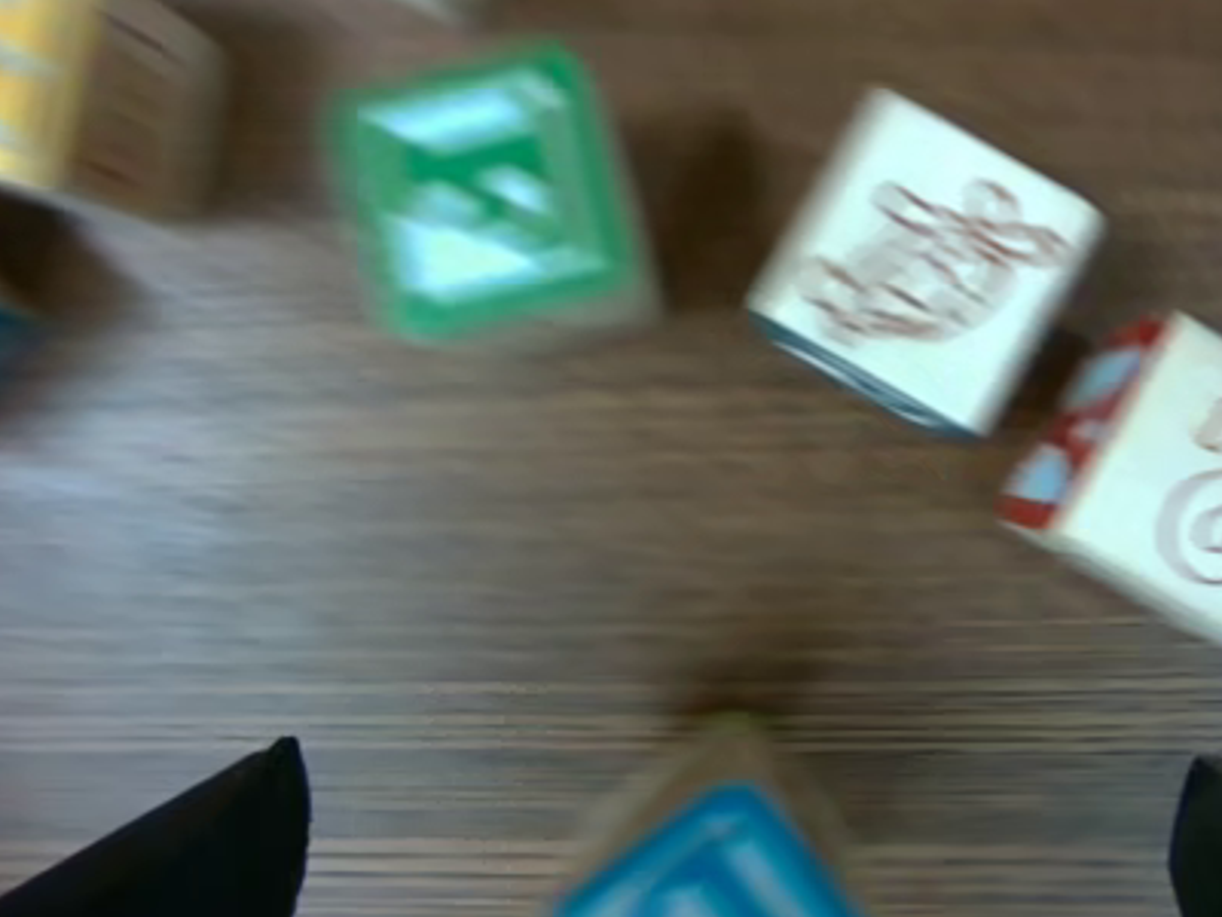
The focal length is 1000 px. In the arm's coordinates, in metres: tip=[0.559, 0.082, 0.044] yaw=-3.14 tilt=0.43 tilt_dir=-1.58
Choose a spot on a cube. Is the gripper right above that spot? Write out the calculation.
Cube: at (1199, 478)
Spot straight below the gripper: (737, 673)
Error right in the image ≈ 0.054 m
Error up in the image ≈ 0.031 m
Image right, in the arm's axes = (cos(yaw), sin(yaw)) = (cos(-3.14), sin(-3.14)) = (-1.000, -0.002)
Image up, in the arm's axes = (-sin(yaw), cos(yaw)) = (0.002, -1.000)
Move = error right * image right + error up * image up = 0.054 * (-1.000, -0.002) + 0.031 * (0.002, -1.000) = (-0.054, -0.031) m
New position = tip + move = (0.559, 0.082) + (-0.054, -0.031) = (0.505, 0.051) m
Distance to move = sqrt((-0.054)^2 + (-0.031)^2) = 0.062 m
Lined up (within 0.02 m)? 0.062 >= 0.02, so no
